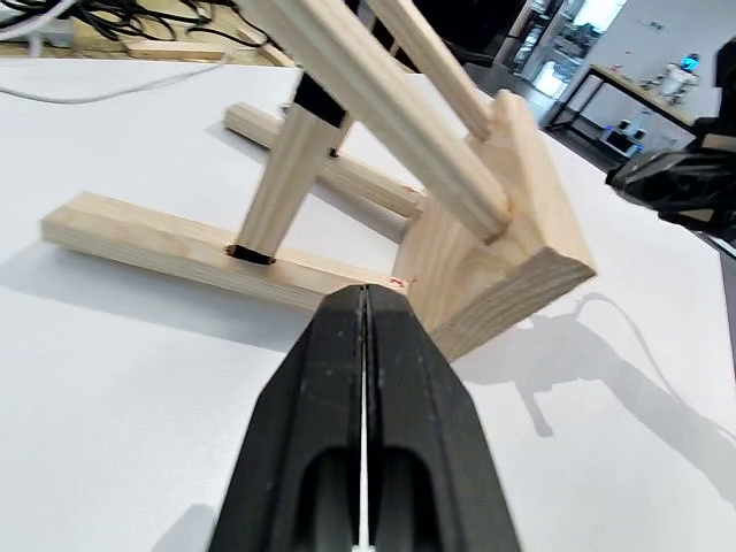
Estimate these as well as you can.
**Question:** Which is the more distant of pixel column 345, row 68 and pixel column 459, row 100?
**Answer:** Pixel column 459, row 100

**Question:** Tell me the distance from the viewpoint to pixel column 623, row 414. Report lengths in cm.
**Answer:** 30.6 centimeters

**Question:** How far back from the lens is pixel column 499, row 385? Report lengths in cm.
**Answer:** 27.5 centimeters

**Question:** From where this photo was taken, how far away is pixel column 178, row 426? Report lengths in cm.
**Answer:** 17.7 centimeters

**Question:** how far apart pixel column 322, row 282 and pixel column 178, row 426
Report lengths in cm.
**Answer:** 11.2 centimeters

**Question:** Please tell me the depth of pixel column 322, row 282 as seen from the camera. Report lengths in cm.
**Answer:** 22.9 centimeters

